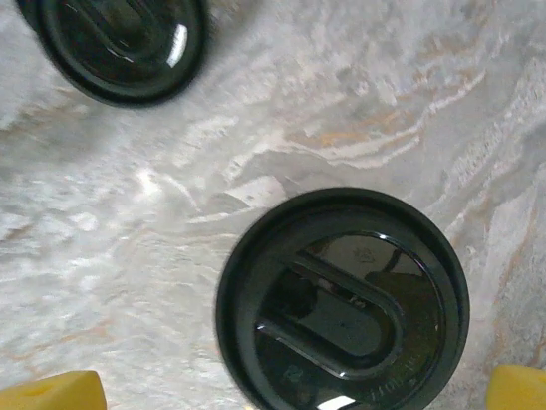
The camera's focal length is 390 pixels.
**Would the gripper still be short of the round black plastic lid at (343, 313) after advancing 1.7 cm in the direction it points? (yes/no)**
yes

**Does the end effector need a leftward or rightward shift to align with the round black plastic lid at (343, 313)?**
right

